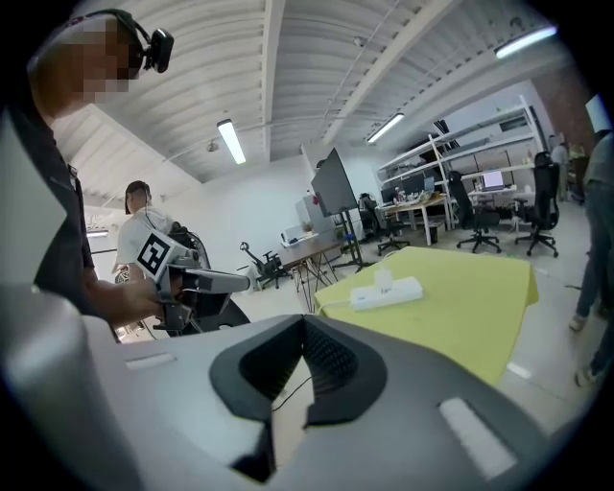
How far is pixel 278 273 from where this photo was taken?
310.1 centimetres

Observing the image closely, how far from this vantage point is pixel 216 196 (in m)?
2.951

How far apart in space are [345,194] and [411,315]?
1.489 meters

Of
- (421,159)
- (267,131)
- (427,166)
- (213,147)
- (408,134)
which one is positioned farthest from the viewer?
(421,159)

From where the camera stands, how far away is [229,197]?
302.4cm

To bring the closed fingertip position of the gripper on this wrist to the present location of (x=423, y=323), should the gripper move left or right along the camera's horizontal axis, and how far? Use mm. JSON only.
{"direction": "right", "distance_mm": 286}

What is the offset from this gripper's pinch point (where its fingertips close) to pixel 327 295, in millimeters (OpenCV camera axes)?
(92, 156, 454)

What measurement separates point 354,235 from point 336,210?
1.478 ft

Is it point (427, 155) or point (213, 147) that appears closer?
point (213, 147)

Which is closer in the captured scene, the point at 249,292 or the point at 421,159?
the point at 249,292

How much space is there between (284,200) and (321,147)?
1.694 metres

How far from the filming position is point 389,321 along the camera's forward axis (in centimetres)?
32.0

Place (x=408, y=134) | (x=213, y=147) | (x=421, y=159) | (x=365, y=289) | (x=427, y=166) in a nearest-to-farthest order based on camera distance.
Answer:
(x=365, y=289), (x=213, y=147), (x=427, y=166), (x=408, y=134), (x=421, y=159)

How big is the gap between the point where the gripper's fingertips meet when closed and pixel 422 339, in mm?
323

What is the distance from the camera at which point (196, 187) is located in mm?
2817

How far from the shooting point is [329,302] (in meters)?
0.510

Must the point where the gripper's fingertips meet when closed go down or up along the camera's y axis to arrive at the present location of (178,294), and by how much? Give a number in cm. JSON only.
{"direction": "down", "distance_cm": 2.7}

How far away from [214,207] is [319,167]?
98.97 inches

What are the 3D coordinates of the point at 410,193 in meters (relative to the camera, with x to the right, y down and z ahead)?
(2.323, -1.140, 2.748)

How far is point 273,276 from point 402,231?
10.909 feet

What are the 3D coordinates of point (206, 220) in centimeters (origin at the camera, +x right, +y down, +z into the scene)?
(-229.9, -55.4, 294.2)

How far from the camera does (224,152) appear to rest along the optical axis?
7.799ft

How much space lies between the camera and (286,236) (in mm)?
2539

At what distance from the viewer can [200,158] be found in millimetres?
2212

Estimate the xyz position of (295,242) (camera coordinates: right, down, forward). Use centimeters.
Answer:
(-17.5, -3.2, 241.5)

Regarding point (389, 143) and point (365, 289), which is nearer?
point (365, 289)

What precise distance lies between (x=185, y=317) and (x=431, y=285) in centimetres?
62.0
